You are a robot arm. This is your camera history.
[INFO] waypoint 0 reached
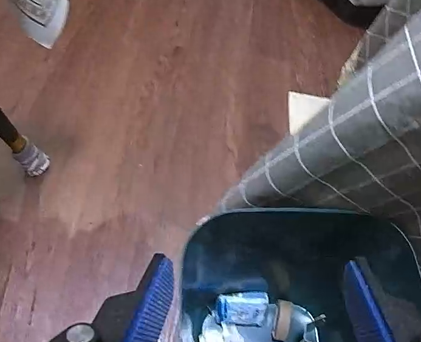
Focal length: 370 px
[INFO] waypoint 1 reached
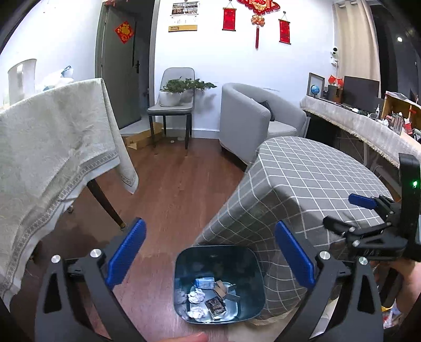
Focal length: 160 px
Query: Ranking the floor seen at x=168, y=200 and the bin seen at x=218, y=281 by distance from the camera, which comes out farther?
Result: That's the floor.
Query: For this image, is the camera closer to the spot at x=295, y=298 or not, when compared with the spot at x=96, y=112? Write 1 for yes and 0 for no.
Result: 1
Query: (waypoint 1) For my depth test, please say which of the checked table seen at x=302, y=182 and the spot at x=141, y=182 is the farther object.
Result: The spot at x=141, y=182 sits farther back.
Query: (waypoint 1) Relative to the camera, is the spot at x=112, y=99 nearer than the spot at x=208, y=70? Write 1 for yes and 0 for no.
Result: 0
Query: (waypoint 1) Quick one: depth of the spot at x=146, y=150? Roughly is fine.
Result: It's 1.53 m away.
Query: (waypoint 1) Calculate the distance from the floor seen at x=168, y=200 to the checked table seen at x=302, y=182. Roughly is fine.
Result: About 0.82 m.
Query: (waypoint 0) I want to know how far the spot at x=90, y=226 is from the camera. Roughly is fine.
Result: Close to 0.61 m.
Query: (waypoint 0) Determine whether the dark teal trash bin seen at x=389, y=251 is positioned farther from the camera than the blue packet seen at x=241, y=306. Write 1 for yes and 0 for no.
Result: 0
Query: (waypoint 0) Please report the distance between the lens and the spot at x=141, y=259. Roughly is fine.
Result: Somewhere near 0.59 m.
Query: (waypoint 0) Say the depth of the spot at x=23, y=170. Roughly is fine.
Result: Close to 0.66 m.
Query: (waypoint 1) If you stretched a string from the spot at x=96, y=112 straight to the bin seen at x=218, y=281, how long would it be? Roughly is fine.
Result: Roughly 0.72 m in a straight line.
